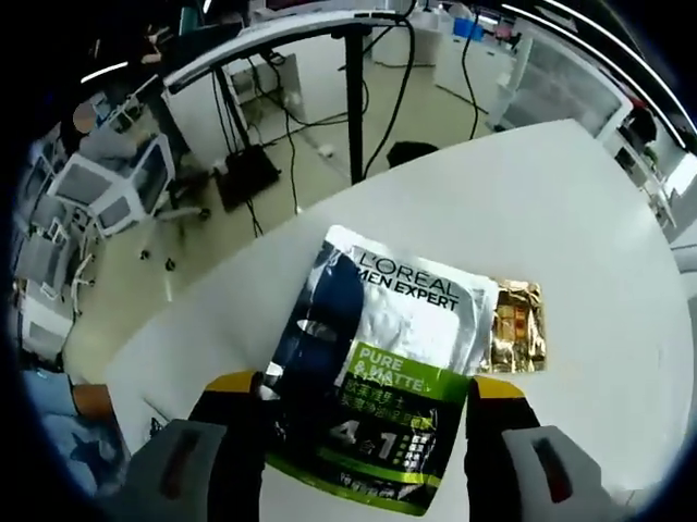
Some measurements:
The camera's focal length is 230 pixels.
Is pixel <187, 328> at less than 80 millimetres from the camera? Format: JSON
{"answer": false}
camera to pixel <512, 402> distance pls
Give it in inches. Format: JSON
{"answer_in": 2.8}
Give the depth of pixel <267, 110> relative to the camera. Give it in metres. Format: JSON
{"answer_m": 1.470}
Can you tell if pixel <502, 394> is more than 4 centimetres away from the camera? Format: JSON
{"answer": true}
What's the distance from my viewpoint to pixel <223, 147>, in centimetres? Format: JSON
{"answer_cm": 107.0}
